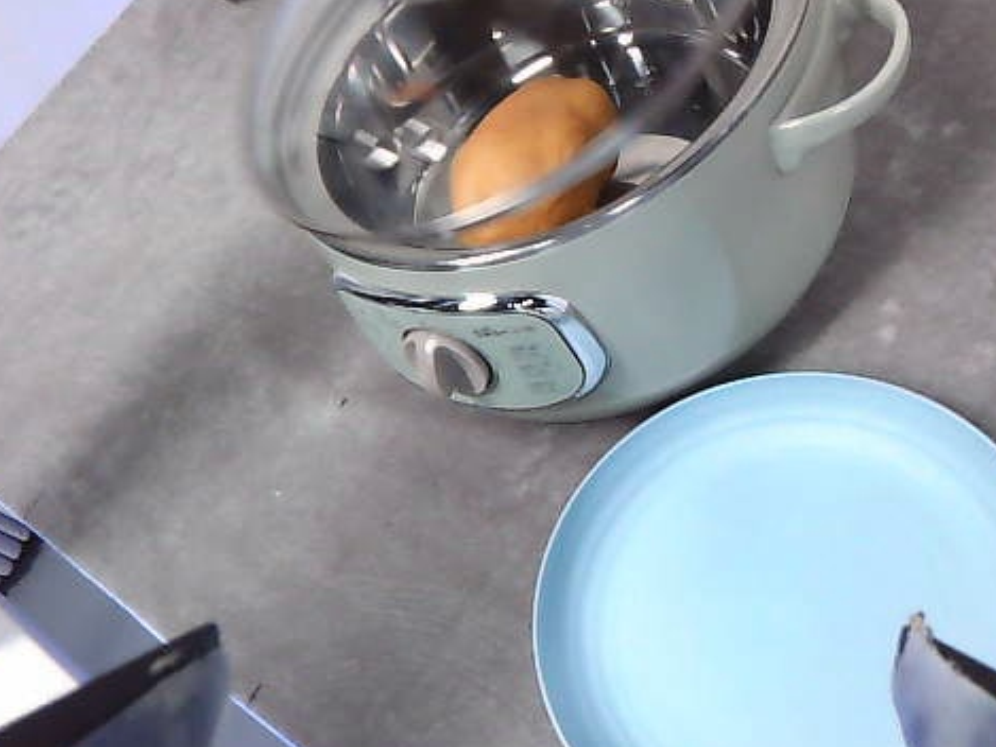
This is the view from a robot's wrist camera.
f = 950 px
### Figure out the three-component gripper-frame offset to the tan potato @ <531, 155>. Give it in inches.
left by 0.5 in; up by 1.9 in; forward by 12.3 in

### In the gripper's own frame, what is the left/right and up/down move toward the steamer @ <697, 257>? Give it in inches.
right by 2.0 in; up by 0.6 in

### Along the direction of approach, how far does the steamer @ <697, 257> lie ahead of the tips? Give it in inches.
9.9 in

